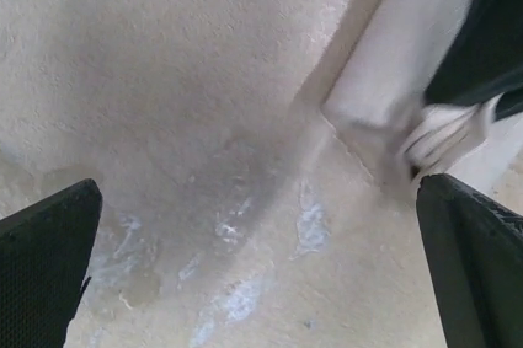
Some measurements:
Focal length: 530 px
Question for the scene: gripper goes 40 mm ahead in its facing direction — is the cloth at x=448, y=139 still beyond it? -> nope
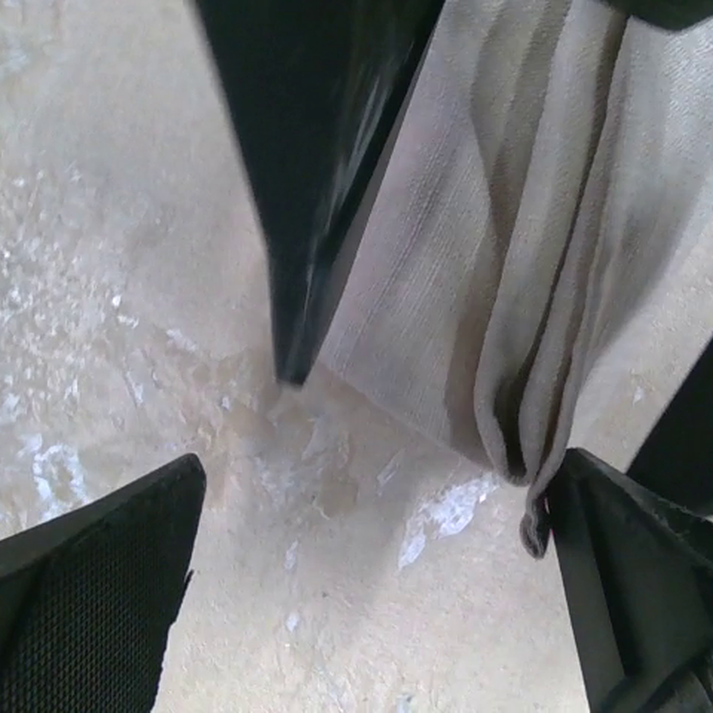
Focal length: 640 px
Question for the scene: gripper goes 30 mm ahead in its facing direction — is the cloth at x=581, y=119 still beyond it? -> yep
